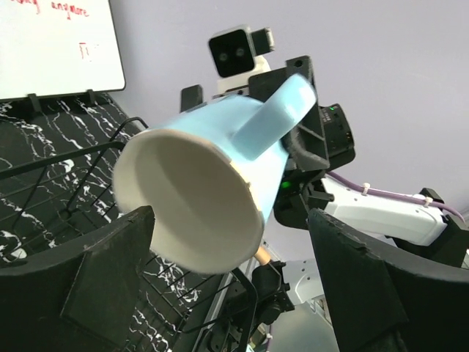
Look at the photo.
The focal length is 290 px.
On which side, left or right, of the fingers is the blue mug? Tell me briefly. My answer: left.
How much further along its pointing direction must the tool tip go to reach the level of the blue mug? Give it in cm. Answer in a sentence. The blue mug is 0.8 centimeters ahead.
